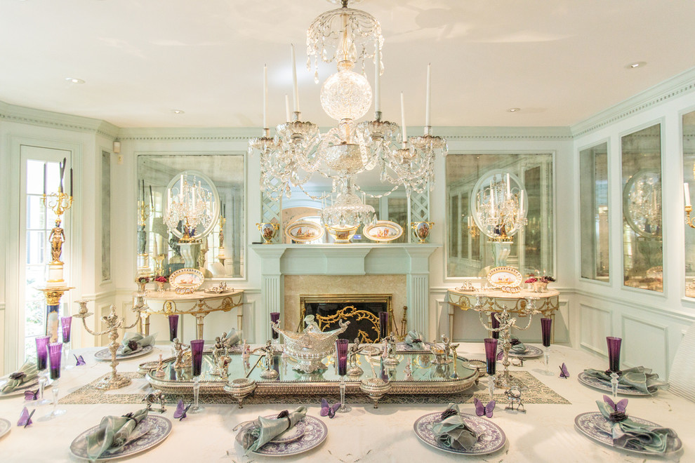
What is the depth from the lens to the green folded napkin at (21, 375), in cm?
171.0
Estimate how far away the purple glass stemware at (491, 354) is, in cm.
149.5
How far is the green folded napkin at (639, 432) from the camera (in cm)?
117.9
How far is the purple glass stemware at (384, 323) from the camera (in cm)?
200.4
